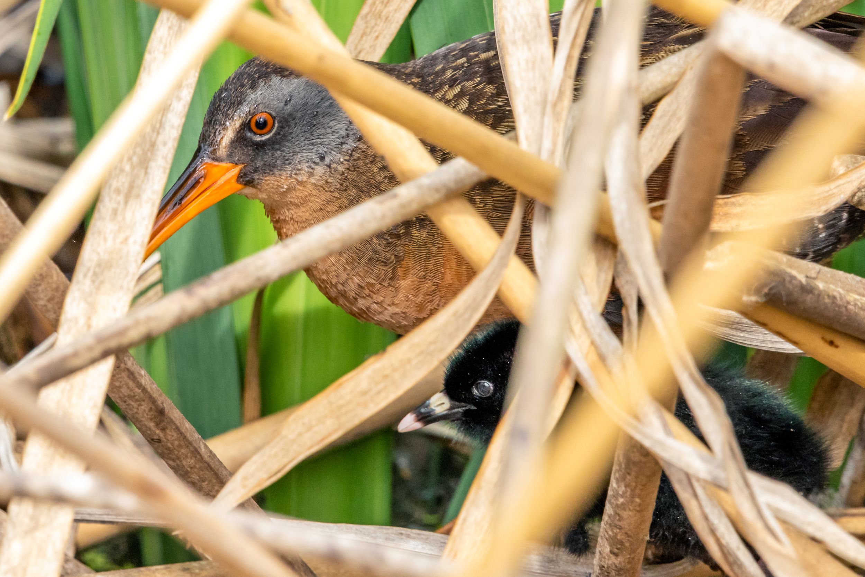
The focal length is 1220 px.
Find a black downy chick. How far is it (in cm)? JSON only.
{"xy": [671, 525], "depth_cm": 29.4}
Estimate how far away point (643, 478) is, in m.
0.23
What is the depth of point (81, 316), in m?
0.24
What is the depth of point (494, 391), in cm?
31.9
